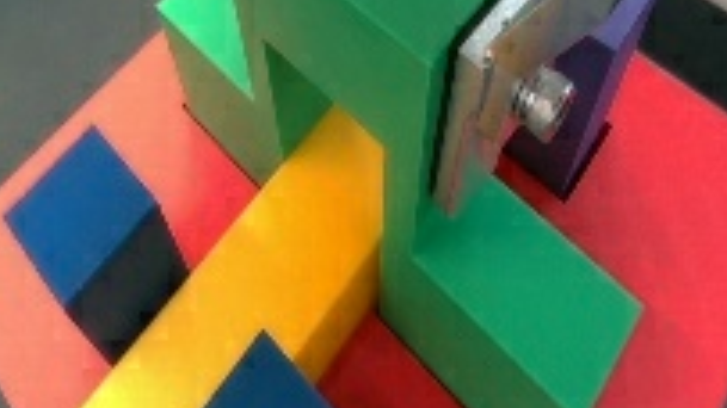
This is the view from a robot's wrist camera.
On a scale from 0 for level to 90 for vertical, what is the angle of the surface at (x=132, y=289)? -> 86 deg.
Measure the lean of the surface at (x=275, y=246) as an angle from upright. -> 88 deg.
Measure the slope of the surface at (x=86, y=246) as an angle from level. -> 2 deg.
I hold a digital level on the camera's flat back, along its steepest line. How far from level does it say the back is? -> 31 deg.
